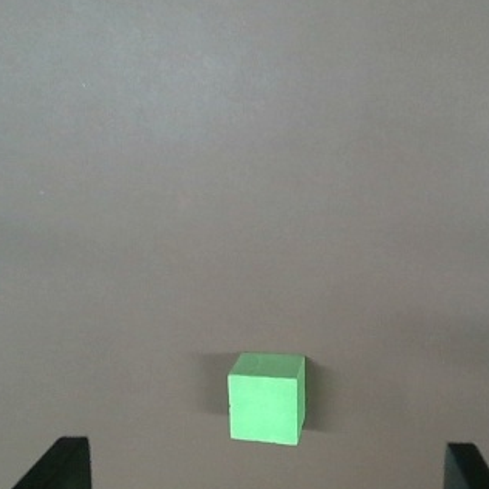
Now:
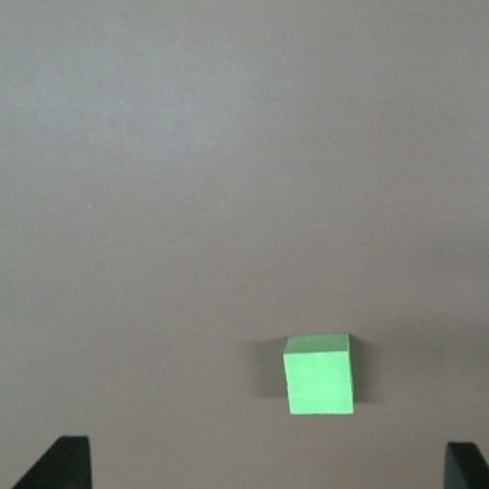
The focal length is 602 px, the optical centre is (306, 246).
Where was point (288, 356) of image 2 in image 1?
[233, 377]
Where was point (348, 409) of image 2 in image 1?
[292, 440]
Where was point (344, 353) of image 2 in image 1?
[293, 380]
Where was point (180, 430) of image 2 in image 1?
[119, 438]
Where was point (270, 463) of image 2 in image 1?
[210, 482]
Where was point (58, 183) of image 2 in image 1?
[9, 164]
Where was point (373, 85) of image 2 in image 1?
[355, 92]
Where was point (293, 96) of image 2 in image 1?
[267, 95]
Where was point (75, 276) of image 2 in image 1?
[21, 265]
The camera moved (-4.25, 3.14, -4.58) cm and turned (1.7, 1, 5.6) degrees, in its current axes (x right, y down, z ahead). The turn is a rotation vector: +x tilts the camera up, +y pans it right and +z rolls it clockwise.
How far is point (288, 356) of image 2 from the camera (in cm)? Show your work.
Same point in image 1: (233, 377)
Lens distortion: small
With the camera's turn undone = (233, 377) rotated by (-1.7, -1, -5.6) degrees = (236, 403)
Disparity in x = 236 − 288 = -52 px
Pixels from centre = 236 − 306 = -70 px
Depth = (focal length × move right − pixels from centre × move ahead) ÷ disparity = (602 × (-4.25) − (-70) × (-4.58)) ÷ (-52) = (-2558.5 − 320.6) ÷ (-52) = -2879.1 ÷ (-52) = 55.4 cm
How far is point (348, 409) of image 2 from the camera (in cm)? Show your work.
Same point in image 1: (292, 440)
Lens distortion: small
With the camera's turn undone = (292, 440) rotated by (-1.7, -1, -5.6) degrees = (301, 461)
Disparity in y = 461 − 409 = 52 px
Pixels from centre = 461 − 246 = 215 px
Depth = (focal length × move down − pixels from centre × move ahead) ÷ disparity = (602 × 3.14 − 215 × (-4.58)) ÷ 52 = (1890.28 − (-984.7)) ÷ 52 = 2874.98 ÷ 52 = 55.3 cm
